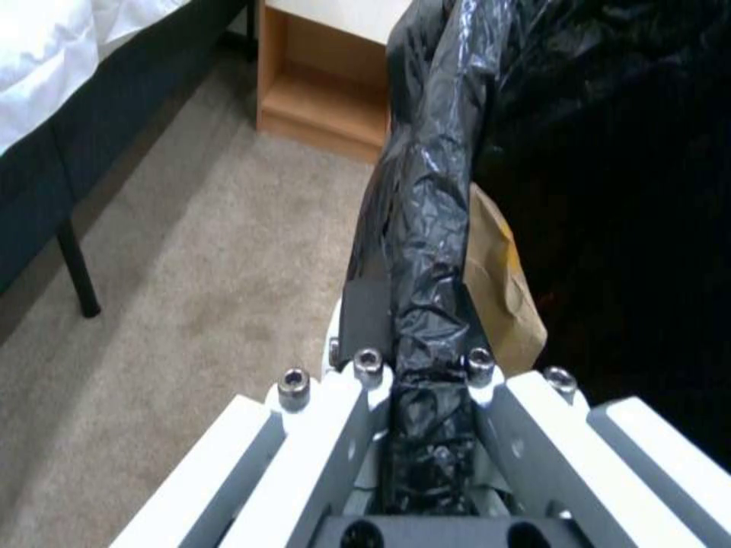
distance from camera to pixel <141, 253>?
Pixel <141, 253> sits about 737 mm away.

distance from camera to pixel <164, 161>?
Pixel <164, 161> sits about 903 mm away.

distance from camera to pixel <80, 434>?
Pixel <80, 434> sits about 535 mm away.

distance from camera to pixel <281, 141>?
Pixel <281, 141> sits about 1078 mm away.

